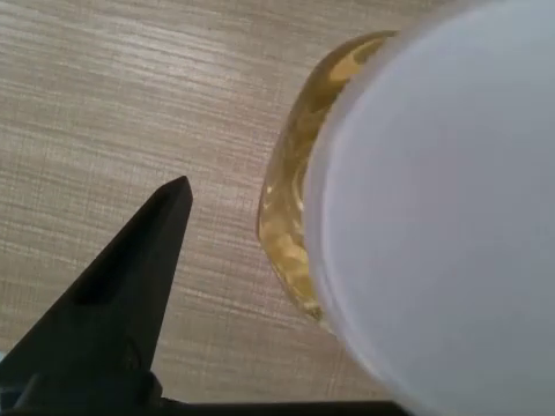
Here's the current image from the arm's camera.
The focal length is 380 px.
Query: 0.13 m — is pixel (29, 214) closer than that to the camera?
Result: No
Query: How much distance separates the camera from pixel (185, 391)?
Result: ~0.178 m
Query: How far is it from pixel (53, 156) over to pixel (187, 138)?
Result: ~0.065 m
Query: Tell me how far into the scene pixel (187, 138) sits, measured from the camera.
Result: ~0.175 m
